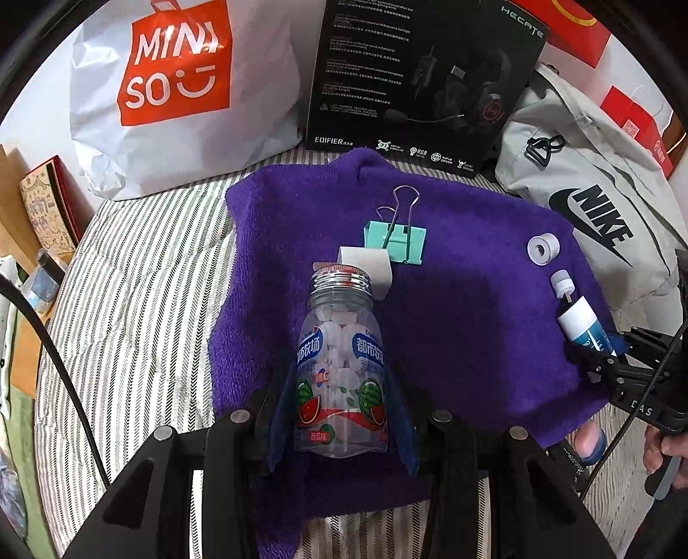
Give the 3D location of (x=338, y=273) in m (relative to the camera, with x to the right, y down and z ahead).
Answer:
(-0.001, -0.011, 0.116)

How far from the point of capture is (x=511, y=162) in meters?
0.24

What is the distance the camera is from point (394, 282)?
6.91 inches

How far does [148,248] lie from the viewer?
0.17 m

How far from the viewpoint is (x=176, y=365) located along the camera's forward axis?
0.439 ft

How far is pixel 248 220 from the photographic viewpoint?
0.14 meters

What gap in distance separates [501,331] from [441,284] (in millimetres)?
59

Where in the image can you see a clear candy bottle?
(340, 366)

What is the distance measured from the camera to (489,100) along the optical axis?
0.18 m

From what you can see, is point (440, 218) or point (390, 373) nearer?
point (390, 373)

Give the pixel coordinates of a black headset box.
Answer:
(422, 78)

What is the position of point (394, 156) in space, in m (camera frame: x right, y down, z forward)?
(0.061, -0.156, 0.257)

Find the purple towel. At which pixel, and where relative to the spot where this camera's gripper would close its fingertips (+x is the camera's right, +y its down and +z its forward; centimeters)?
[473,323], offset (9.5, -1.7, 3.9)

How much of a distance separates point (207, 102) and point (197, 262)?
0.378 ft

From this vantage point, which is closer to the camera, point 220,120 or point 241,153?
point 220,120

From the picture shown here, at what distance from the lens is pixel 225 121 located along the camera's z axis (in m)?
0.15

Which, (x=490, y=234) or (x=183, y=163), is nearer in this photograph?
(x=183, y=163)

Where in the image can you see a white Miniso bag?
(172,86)

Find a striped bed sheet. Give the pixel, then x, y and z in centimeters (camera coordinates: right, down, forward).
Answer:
[142,301], at (-13.8, 0.2, 14.7)

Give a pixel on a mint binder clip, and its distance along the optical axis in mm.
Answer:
(398, 239), 175 mm

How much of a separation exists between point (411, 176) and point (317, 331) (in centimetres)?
15.6

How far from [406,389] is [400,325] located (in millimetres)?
73

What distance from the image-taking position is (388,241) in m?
0.17
